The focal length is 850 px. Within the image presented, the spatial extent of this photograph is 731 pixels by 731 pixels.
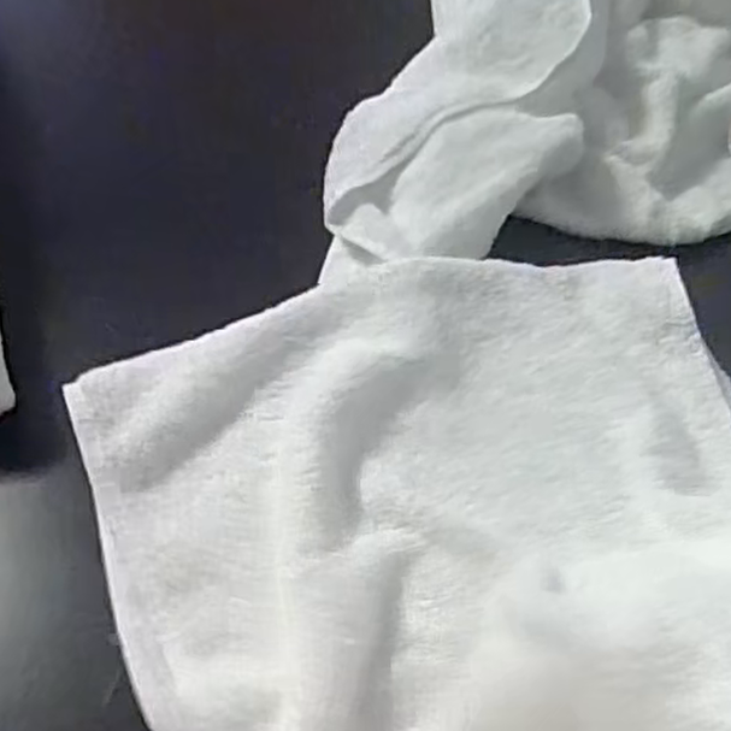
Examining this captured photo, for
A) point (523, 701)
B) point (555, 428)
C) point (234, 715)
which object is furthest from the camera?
point (555, 428)

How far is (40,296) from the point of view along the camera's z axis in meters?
0.944

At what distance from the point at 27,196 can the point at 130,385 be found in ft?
1.906

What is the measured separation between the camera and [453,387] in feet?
1.369

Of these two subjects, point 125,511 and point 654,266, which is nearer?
point 125,511

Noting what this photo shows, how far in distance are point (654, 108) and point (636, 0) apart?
0.321 ft

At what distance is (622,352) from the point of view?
43.3cm

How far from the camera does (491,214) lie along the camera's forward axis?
47.4 cm

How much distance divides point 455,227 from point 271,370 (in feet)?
0.417

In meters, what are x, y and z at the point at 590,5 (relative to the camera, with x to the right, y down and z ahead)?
(0.137, -0.211, 0.539)

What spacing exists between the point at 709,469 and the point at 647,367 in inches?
2.69

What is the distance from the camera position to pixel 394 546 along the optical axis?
0.361 metres

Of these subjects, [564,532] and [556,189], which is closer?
[564,532]

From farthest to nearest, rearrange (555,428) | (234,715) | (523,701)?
(555,428) → (234,715) → (523,701)

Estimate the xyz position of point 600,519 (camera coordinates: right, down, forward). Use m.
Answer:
(0.104, 0.068, 0.362)

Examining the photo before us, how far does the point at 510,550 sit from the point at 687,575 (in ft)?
0.250

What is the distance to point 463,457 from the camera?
39.4 centimetres

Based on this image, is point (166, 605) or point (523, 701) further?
point (166, 605)

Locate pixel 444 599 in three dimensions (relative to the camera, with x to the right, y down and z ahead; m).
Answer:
(0.033, 0.099, 0.348)

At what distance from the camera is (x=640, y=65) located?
550 mm

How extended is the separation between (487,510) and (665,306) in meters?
0.150

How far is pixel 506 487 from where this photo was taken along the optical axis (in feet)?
1.244

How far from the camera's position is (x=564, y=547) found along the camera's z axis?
0.354m
